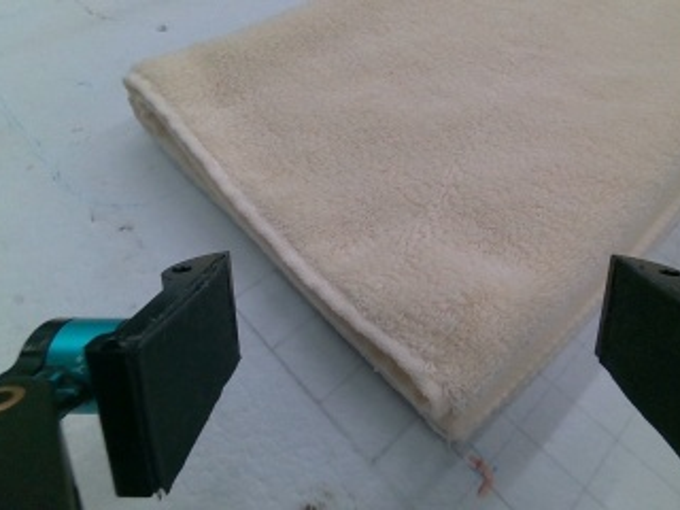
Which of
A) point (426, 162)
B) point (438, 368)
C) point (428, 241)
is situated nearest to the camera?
point (438, 368)

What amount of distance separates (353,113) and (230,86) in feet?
0.17

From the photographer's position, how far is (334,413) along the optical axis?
138 mm

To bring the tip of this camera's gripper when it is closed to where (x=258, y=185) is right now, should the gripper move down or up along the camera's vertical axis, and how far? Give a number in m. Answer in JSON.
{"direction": "up", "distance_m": 0.030}

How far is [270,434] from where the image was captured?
0.13m

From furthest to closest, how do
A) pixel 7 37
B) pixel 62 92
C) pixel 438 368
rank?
pixel 7 37 > pixel 62 92 > pixel 438 368

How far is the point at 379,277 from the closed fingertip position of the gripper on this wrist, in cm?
2.8

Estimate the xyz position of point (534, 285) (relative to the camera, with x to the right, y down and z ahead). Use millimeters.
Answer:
(58, 9, 134)

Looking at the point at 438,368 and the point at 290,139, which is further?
the point at 290,139

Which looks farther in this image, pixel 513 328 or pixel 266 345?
pixel 266 345

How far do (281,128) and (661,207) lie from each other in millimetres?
151

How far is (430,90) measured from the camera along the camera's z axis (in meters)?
0.20

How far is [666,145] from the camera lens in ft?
0.56

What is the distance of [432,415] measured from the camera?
119 mm

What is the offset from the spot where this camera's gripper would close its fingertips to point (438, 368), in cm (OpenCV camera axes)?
(0.8, 2.4, 0.8)

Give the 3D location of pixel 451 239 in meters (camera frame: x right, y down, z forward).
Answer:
(0.037, -0.005, 0.149)

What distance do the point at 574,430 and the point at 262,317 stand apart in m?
0.10

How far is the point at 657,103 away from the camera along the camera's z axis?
7.36 inches

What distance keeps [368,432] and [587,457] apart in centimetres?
6.5

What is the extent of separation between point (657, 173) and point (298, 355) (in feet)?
0.48

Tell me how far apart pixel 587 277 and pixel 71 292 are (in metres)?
0.17

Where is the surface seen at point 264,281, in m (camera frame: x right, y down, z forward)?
(-0.026, 0.009, 0.165)

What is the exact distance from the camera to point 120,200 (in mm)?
186

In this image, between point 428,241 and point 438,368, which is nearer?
point 438,368

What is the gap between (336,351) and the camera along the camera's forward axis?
150 mm

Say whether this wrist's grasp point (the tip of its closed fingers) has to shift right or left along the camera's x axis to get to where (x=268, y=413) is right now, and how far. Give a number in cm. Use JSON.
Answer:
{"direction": "left", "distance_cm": 3.9}

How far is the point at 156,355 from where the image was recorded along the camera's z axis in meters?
0.07
